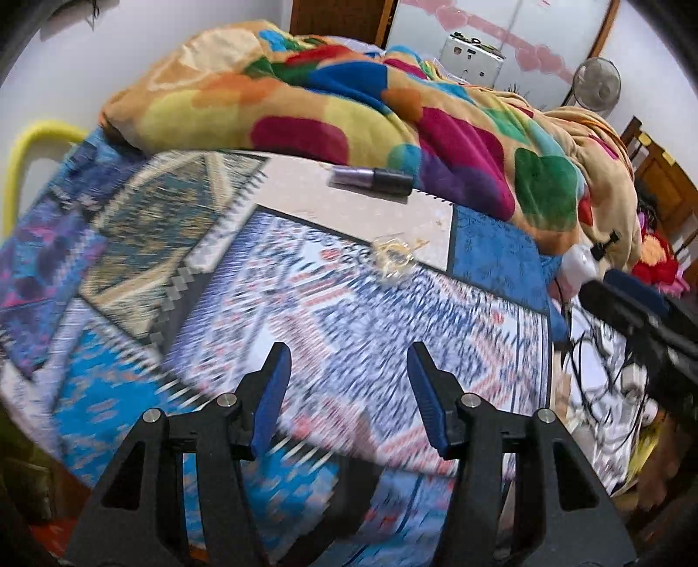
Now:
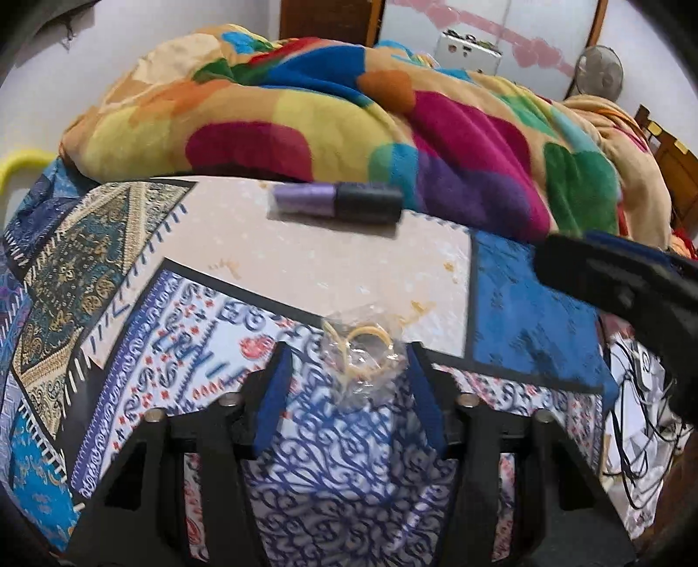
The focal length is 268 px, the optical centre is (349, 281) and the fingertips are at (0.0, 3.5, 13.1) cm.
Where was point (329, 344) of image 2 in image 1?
[373, 254]
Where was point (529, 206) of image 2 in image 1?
[499, 193]
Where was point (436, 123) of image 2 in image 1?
[436, 131]
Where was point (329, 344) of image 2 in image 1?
[372, 254]
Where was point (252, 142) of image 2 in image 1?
[307, 134]
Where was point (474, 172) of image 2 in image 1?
[460, 168]
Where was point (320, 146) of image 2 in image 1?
[356, 142]
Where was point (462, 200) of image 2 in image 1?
[450, 185]
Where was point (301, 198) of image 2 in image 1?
[352, 175]
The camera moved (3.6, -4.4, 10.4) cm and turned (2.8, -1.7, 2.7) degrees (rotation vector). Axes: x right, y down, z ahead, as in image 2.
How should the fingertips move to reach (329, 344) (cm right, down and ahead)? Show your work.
Same point in image 1: (373, 254)
Lens distortion: small
Without the rotation = (373, 254) rotated by (-2.8, 1.7, -2.7) degrees = (380, 266)
Parallax in y = 266 - 344 = -78 px
Pixels from centre = 266 - 281 = -15 px
Depth = (focal length · move down - pixels from centre · move ahead) / parallax = (268 · (-4.4) - (-15) · 10.4) / (-78) = (-1179.2 - (-156)) / (-78) = -1023.2 / (-78) = 13.1 cm
Right of the camera = (x - centre x) · depth / focal length = (329 - 349) · 13.1 / 268 = -1.0 cm
Down from the camera = (y - centre y) · depth / focal length = (344 - 281) · 13.1 / 268 = 3.1 cm
Offset = (right, down, depth) - fingertips = (-1.0, 3.1, 13.1) - (0.0, 3.5, 13.1) = (-1.0, -0.4, 0.0) cm
Between the fingers? yes
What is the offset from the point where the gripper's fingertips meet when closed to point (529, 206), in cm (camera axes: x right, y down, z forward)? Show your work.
Same point in image 1: (499, 193)
Lens distortion: too large to triangulate
Estimated depth ≈ 20.4 cm
Right of the camera ≈ 17.0 cm
Down from the camera ≈ -7.2 cm
Offset = (right, down, depth) - fingertips = (17.0, -7.2, 20.4) - (0.0, 3.5, 13.1) = (17.0, -10.7, 7.3) cm
Between the fingers? no
